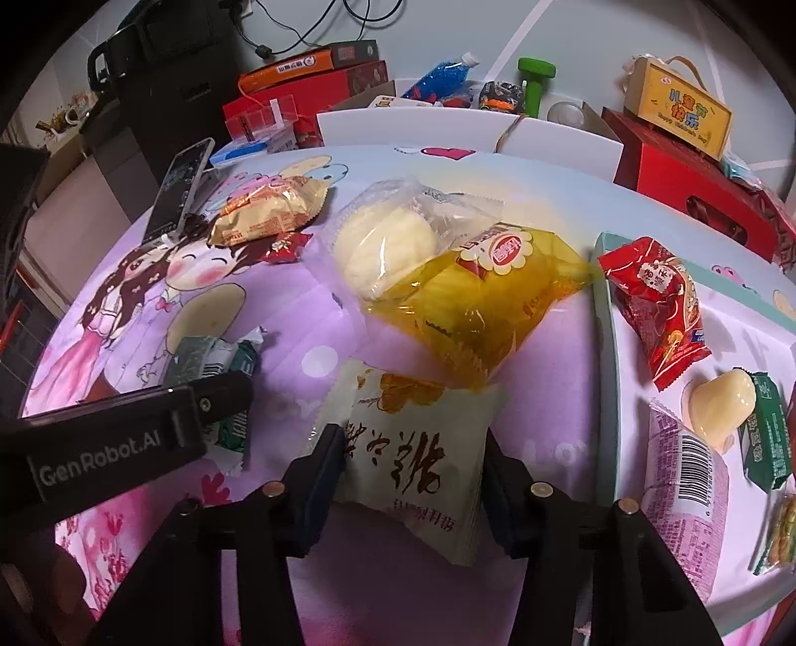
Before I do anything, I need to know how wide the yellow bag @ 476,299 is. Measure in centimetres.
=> 5.1 centimetres
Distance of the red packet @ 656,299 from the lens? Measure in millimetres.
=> 115 millimetres
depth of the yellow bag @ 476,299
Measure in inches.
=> 4.5 inches
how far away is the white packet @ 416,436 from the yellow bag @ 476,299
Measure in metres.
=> 0.056 metres
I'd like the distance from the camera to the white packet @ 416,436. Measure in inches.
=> 4.0 inches
